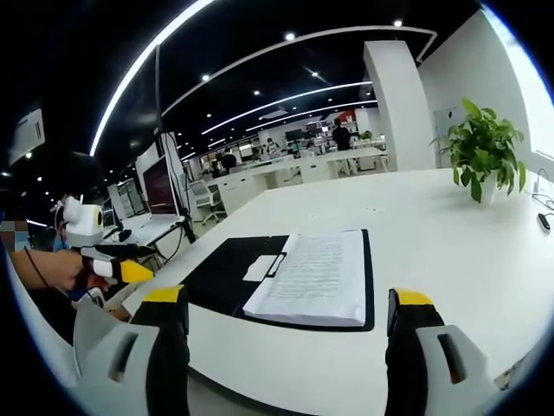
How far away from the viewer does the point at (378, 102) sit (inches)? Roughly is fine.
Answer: 93
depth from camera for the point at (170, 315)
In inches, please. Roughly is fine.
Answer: 4
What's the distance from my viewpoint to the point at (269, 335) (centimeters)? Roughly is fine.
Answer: 25
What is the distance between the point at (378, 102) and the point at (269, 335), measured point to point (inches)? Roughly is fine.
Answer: 131
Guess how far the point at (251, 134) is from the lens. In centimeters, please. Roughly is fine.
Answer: 563
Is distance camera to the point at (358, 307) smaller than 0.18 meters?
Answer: No
